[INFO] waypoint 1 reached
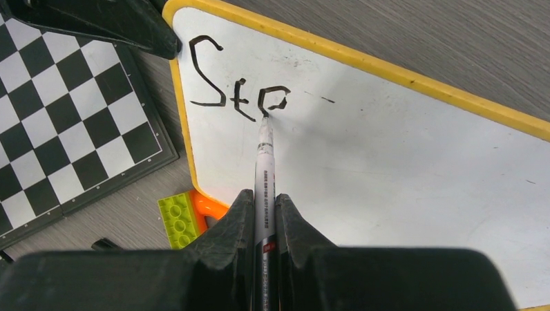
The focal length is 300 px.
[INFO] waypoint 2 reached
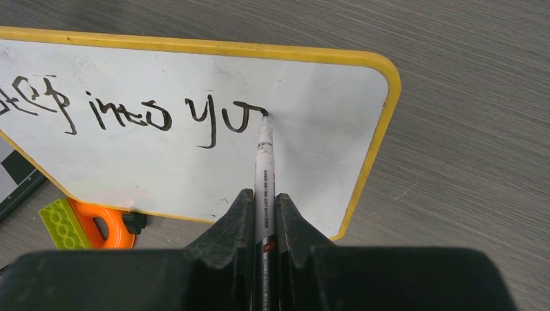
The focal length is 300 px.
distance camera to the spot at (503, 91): 30.3 cm
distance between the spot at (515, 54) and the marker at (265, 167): 31.2 cm
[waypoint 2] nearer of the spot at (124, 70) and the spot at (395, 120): the spot at (124, 70)
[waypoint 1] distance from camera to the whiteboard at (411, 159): 15.9 cm
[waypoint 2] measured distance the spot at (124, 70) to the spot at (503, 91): 34.5 cm
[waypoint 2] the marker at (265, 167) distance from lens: 14.3 cm
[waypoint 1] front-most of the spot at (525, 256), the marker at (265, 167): the marker at (265, 167)
